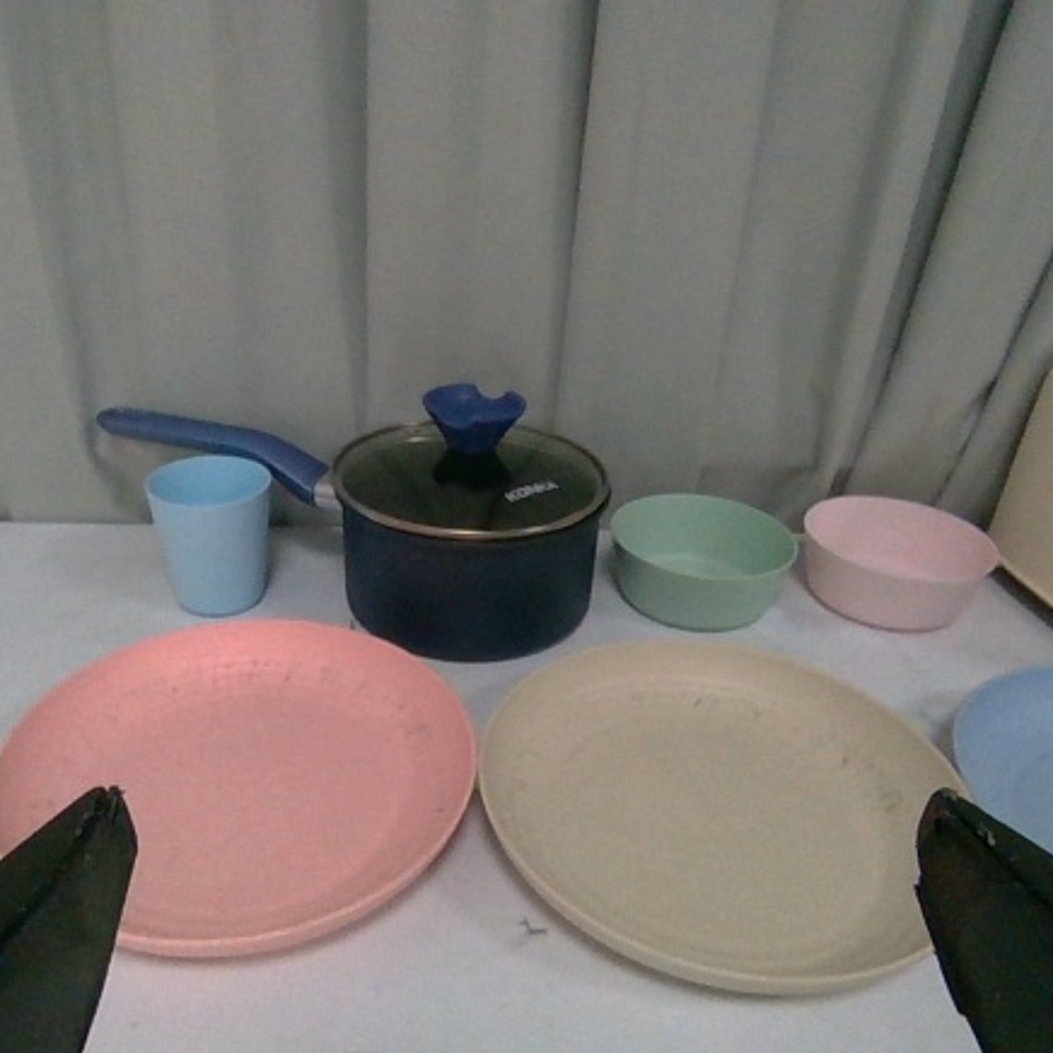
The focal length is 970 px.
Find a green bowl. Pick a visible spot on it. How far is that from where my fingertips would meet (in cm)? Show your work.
Where the fingertips would meet: pixel (501, 797), depth ≈ 10.2 cm
Green bowl: pixel (677, 542), depth ≈ 68.1 cm
Forward = object depth − fingertip depth = 68.1 − 10.2 = 57.9 cm
Right of the fingertips ≈ 17.5 cm
Down from the fingertips ≈ -5.8 cm
Straight-line distance = √(forward² + right² + down²) = √(57.9² + 17.5² + (-5.8)²) = 60.8 cm
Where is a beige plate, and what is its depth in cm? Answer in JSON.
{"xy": [711, 803], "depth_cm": 46.2}
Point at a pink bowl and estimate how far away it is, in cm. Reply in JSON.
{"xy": [870, 537], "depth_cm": 67.9}
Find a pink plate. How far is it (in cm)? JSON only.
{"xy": [291, 759], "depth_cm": 49.3}
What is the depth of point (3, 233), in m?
0.575
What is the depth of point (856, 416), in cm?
66.3
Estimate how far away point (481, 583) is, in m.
0.546
